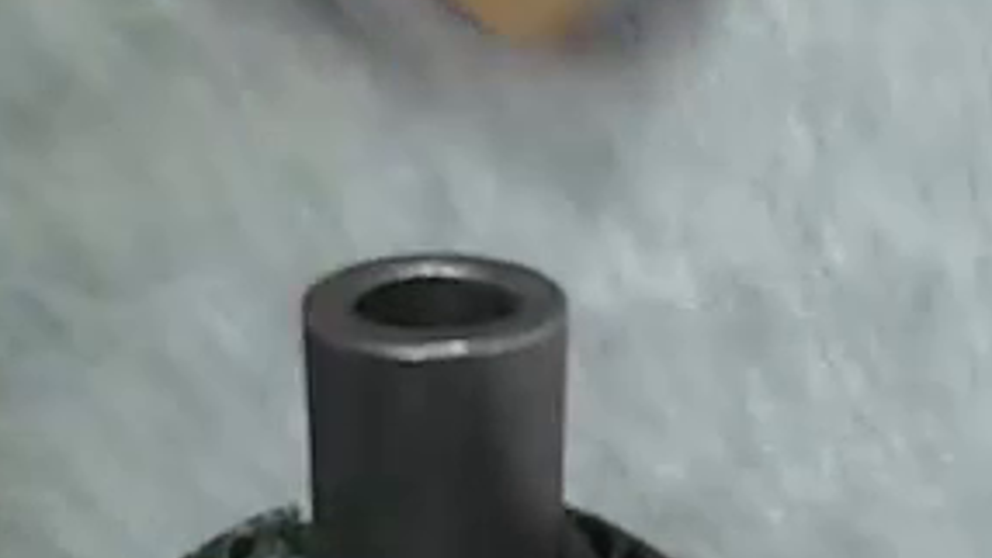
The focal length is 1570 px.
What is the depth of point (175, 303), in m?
0.228
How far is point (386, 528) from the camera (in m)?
0.112
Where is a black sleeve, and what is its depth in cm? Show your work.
Position in the image: (435, 452)
Opposite edges: (310, 518), (563, 518)
Span in pixels = 563 - 310 = 253 px
True span ~ 1.9 cm
Depth = focal length * true span / span in pixels = 1570 * 1.9 / 253 = 11.8 cm
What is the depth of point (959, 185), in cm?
29.3
